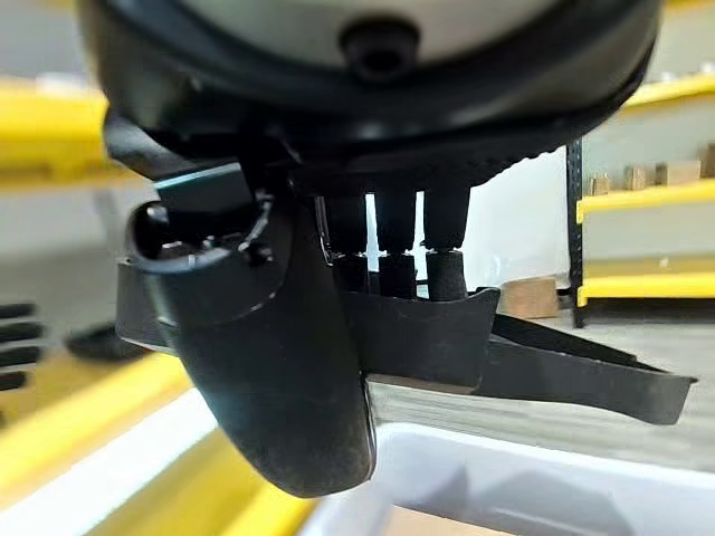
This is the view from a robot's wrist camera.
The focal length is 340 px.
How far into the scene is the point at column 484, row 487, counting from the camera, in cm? 37.6 cm
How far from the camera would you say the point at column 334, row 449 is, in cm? 7.6 cm
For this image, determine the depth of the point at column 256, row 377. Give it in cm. 6.5 cm
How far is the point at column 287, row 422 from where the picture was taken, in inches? 2.8 in
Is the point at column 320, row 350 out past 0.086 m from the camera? no
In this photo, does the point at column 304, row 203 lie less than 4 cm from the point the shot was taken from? no
